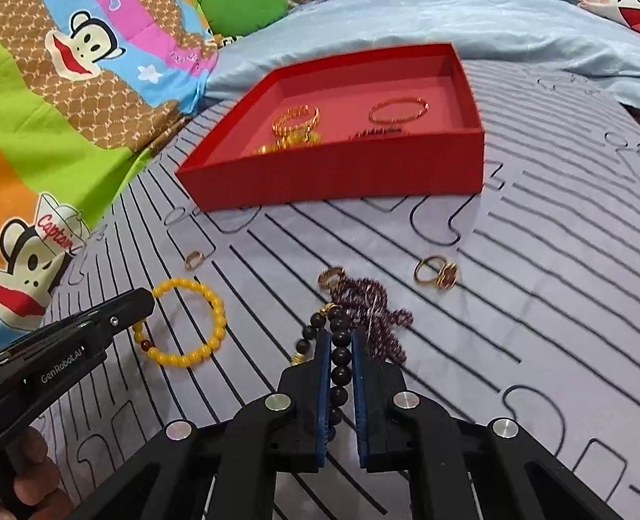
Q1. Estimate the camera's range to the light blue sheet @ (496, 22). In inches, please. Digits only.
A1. 16.0

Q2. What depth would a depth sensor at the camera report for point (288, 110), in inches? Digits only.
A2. 14.1

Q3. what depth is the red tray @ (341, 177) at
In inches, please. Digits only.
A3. 8.4

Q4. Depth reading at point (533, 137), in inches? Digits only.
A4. 8.6

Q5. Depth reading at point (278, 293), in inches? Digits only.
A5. 7.8

